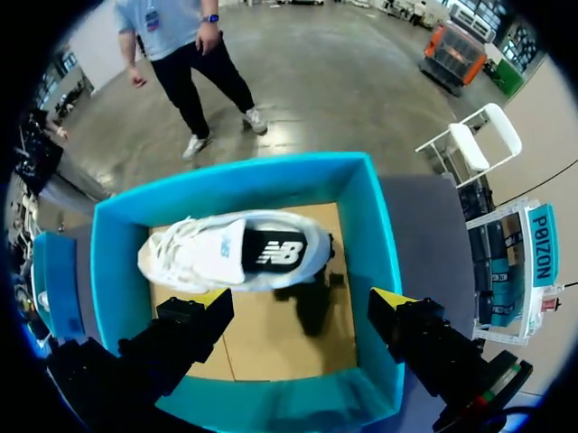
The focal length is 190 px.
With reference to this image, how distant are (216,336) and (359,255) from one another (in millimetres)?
190

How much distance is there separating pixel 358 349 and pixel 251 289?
0.677 feet

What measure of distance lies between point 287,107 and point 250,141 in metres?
0.45

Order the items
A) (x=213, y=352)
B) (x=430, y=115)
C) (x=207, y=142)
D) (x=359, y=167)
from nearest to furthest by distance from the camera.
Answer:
(x=359, y=167) < (x=213, y=352) < (x=207, y=142) < (x=430, y=115)

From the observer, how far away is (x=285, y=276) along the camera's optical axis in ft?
0.64

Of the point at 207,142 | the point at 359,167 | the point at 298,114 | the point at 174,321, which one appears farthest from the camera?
the point at 298,114

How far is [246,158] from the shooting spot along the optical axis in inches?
48.09

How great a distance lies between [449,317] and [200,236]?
18.21 inches

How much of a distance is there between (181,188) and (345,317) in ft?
0.94

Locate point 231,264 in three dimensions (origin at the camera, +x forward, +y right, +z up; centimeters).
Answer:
(16.8, -6.6, -4.1)

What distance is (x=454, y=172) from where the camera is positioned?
1.30 m

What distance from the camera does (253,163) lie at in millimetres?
171

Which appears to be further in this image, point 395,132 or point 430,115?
point 430,115

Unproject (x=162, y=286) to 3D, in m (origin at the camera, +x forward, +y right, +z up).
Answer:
(0.255, -0.246, -0.114)

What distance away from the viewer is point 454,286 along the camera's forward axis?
285 mm

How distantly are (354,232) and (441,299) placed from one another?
10.02 inches

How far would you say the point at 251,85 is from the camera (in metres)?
1.44

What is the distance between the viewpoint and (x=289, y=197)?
0.863ft

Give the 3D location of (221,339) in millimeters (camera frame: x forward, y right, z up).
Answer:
(244, -129, -190)

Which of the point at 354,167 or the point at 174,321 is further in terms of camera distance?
the point at 354,167

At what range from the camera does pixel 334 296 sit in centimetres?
27.2

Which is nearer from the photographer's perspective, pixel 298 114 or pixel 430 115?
pixel 298 114

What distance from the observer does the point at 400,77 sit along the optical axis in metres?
1.67
